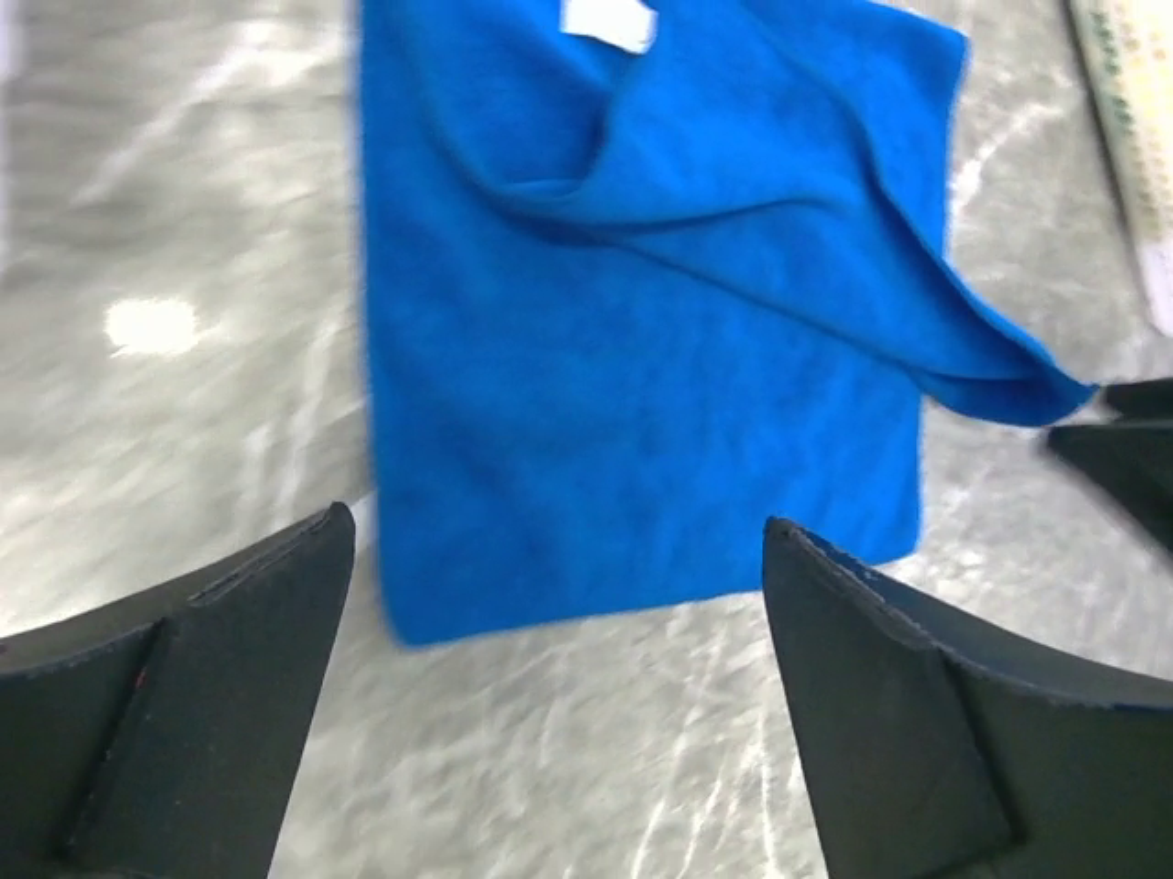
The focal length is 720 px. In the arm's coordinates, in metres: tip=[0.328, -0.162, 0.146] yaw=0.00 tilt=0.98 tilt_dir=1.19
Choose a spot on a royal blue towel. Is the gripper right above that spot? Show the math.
Royal blue towel: pixel (669, 310)
Going straight down, the gripper lands at: (399, 489)
Error right in the picture ≈ 0.113 m
Error up in the picture ≈ 0.076 m
Picture right, in the arm's axes = (cos(yaw), sin(yaw)) = (cos(0.00), sin(0.00)) = (1.000, 0.000)
Picture up, in the arm's axes = (-sin(yaw), cos(yaw)) = (0.000, 1.000)
Move = error right × picture right + error up × picture up = 0.113 × (1.000, 0.000) + 0.076 × (0.000, 1.000) = (0.113, 0.076) m
Goal = tip + move = (0.328, -0.162) + (0.113, 0.076) = (0.441, -0.086) m
Distance to move = √(0.113² + 0.076²) = 0.136 m
Lined up (within 0.02 m)? 0.136 ≥ 0.02, so no
